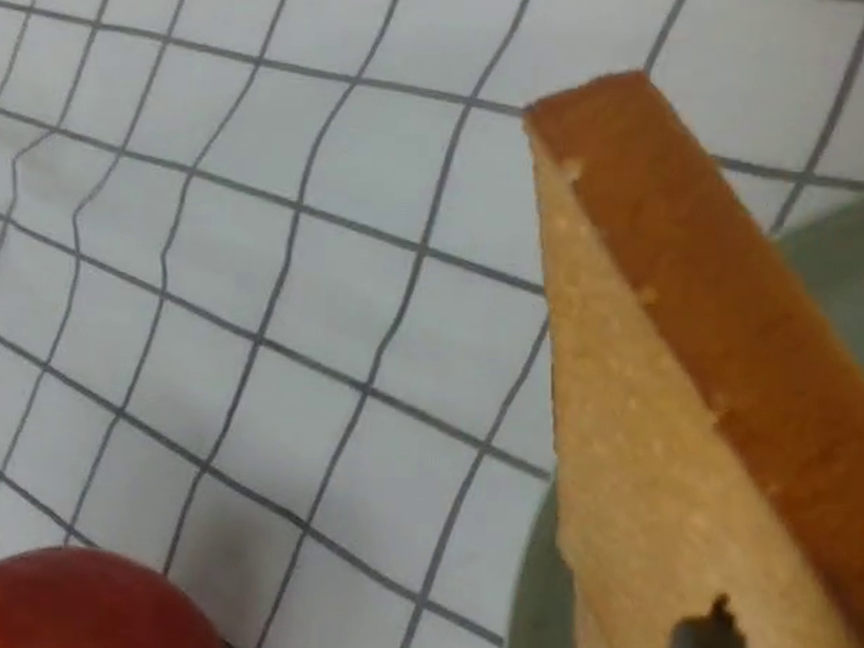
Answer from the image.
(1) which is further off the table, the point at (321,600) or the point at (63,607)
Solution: The point at (63,607)
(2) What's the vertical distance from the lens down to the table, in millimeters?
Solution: 242 millimeters
